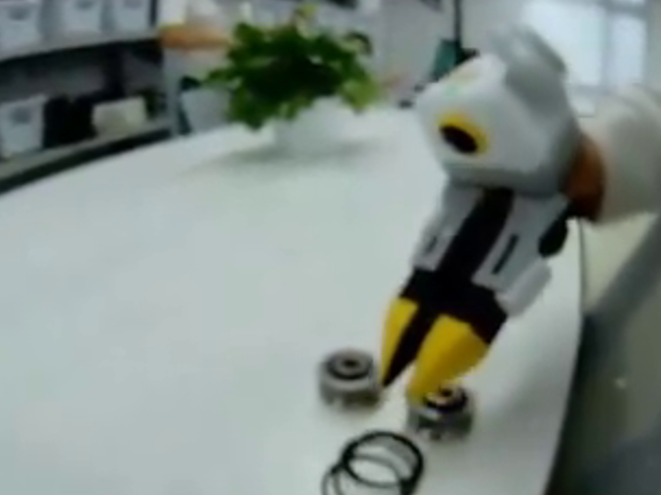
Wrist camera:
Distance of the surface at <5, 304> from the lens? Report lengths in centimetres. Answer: 42.7 centimetres
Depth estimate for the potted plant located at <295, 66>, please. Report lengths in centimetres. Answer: 87.8 centimetres
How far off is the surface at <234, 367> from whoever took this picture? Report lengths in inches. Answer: 12.5 inches
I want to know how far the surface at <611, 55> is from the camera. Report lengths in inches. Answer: 149.8 inches
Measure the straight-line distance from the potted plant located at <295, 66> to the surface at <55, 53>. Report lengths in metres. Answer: 2.144 metres
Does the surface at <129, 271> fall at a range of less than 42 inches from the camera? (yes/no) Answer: yes
